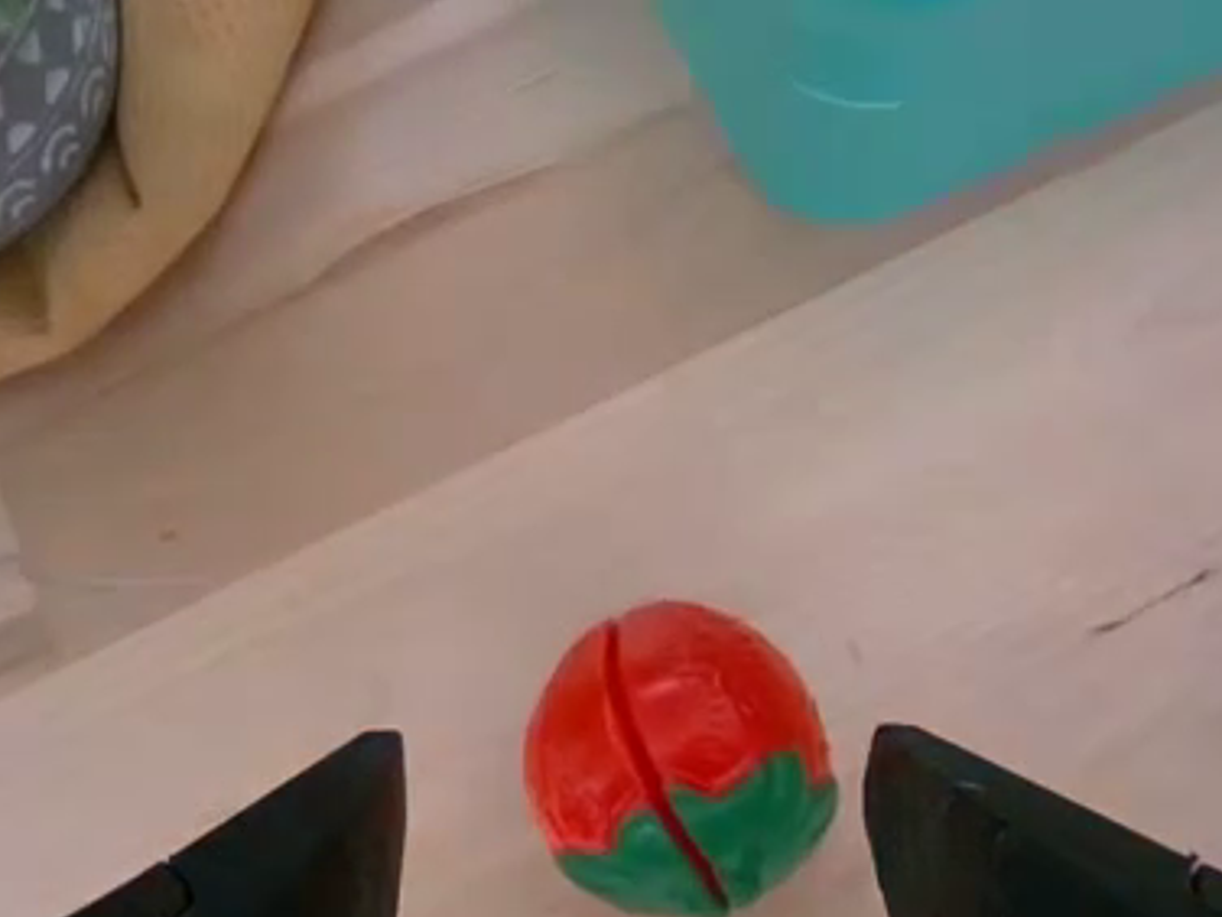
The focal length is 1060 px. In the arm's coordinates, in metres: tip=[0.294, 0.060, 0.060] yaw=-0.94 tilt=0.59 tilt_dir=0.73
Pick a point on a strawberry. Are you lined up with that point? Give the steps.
Strawberry: at (677, 756)
Where the gripper would land: (610, 792)
Error right in the image ~ 0.009 m
Error up in the image ~ 0.004 m
Image right, in the arm's axes = (cos(yaw), sin(yaw)) = (cos(-0.94), sin(-0.94)) = (0.590, -0.808)
Image up, in the arm's axes = (-sin(yaw), cos(yaw)) = (0.808, 0.590)
Move = error right * image right + error up * image up = 0.009 * (0.590, -0.808) + 0.004 * (0.808, 0.590) = (0.009, -0.005) m
Goal = tip + move = (0.294, 0.060) + (0.009, -0.005) = (0.303, 0.055) m
Distance to move = sqrt(0.009**2 + (-0.005)**2) = 0.010 m
Lined up (within 0.02 m)? 0.010 < 0.02, so yes
